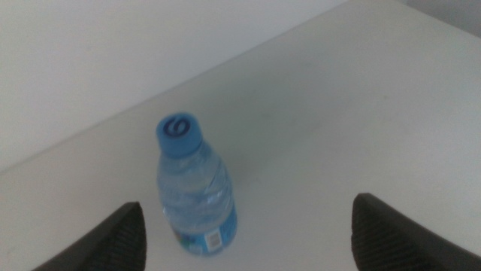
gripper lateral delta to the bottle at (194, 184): left: 4.1 centimeters
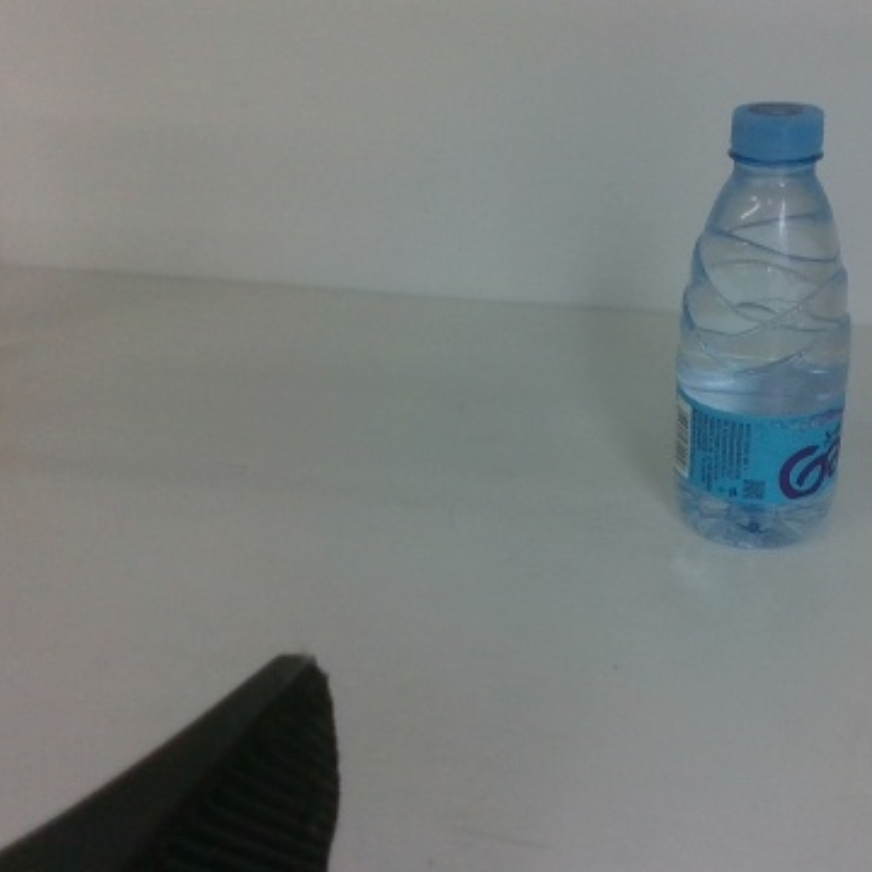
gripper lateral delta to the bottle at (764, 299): right: 4.9 centimeters
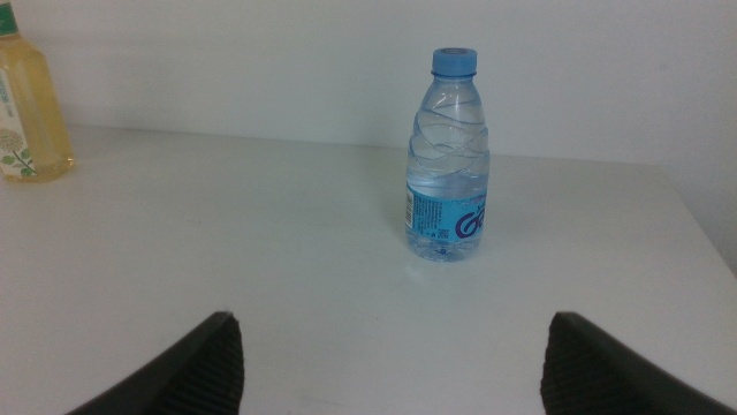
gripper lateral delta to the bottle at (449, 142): right: 5.1 centimeters
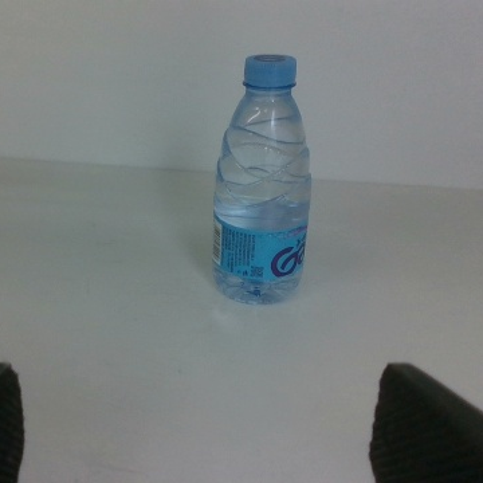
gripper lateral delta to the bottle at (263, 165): right: 5.1 centimeters
